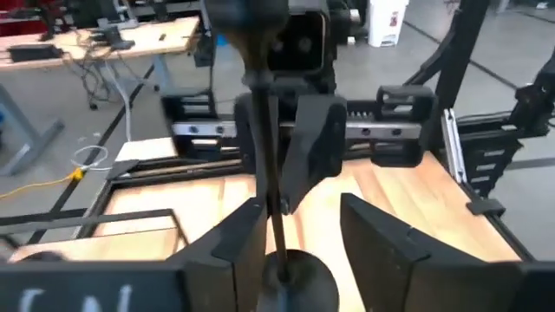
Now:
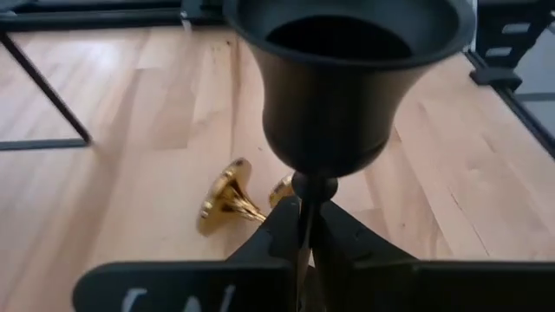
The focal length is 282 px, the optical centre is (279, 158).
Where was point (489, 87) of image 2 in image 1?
[482, 215]
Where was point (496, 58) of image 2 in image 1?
[485, 170]
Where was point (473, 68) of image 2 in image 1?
[468, 199]
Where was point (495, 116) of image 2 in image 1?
[491, 242]
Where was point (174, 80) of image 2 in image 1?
hidden
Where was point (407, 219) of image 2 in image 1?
out of view
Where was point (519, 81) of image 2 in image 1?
[504, 210]
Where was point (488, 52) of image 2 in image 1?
[478, 167]
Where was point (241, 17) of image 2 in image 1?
moved
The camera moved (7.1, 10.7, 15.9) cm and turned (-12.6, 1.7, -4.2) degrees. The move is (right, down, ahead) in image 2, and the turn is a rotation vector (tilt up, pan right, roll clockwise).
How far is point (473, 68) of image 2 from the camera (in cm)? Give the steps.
In image 1: (468, 199)
Lens distortion: small
With the camera's turn undone = (468, 199) rotated by (12.6, -1.7, 4.2) degrees = (453, 150)
Parallax in y = 150 - 68 = 82 px
Pixels from centre = 150 - 158 = -8 px
Depth = (focal length * move down - pixels from centre * move ahead) / parallax = (282 * 10.7 - (-8) * 15.9) / 82 = (3017.4 - (-127.2)) / 82 = 3144.6 / 82 = 38.3 cm
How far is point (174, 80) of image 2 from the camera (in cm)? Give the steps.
In image 1: hidden, so can't triangulate
Estimated depth: about 36.7 cm
